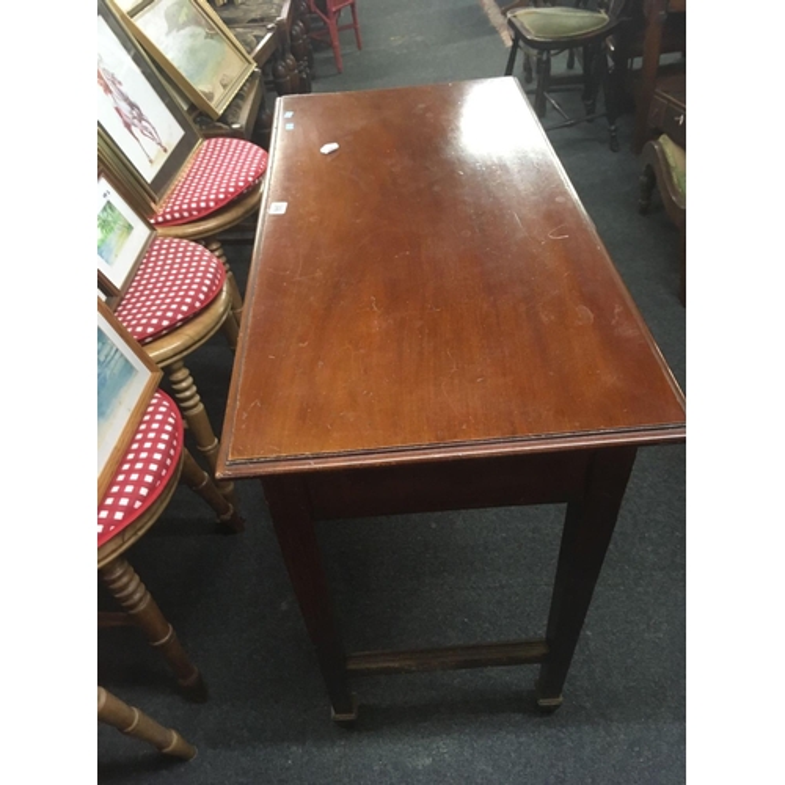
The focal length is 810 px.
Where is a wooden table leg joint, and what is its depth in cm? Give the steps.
Position in the image: (449, 658)
Edges: (346, 664), (547, 650)
Span in the image = sqrt((547 - 346)^2 + (664 - 650)^2) = 201 px
Real span ≈ 34.3 cm
Depth = focal length * real span / span in the image = 810 * 34.3 / 201 = 138.2 cm
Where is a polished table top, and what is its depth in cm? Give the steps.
Position in the image: (432, 294)
Edges: (259, 222), (683, 401)
Span in the image = sqrt((683 - 259)^2 + (401 - 222)^2) = 460 px
Real span ≈ 66.7 cm
Depth = focal length * real span / span in the image = 810 * 66.7 / 460 = 117.5 cm
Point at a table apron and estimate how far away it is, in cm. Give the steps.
Position in the image: (446, 485)
Edges: (264, 482), (584, 473)
Span in the image = sqrt((584 - 264)^2 + (482 - 473)^2) = 320 px
Real span ≈ 41.8 cm
Depth = focal length * real span / span in the image = 810 * 41.8 / 320 = 105.8 cm
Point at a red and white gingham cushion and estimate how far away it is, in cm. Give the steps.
Position in the image: (143, 468)
Edges: (99, 547), (175, 404)
Span in the image = sqrt((175 - 99)^2 + (547 - 404)^2) = 162 px
Real span ≈ 25.7 cm
Depth = focal length * real span / span in the image = 810 * 25.7 / 162 = 128.5 cm
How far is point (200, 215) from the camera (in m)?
1.854
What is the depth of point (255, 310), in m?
1.190
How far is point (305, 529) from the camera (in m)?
1.075
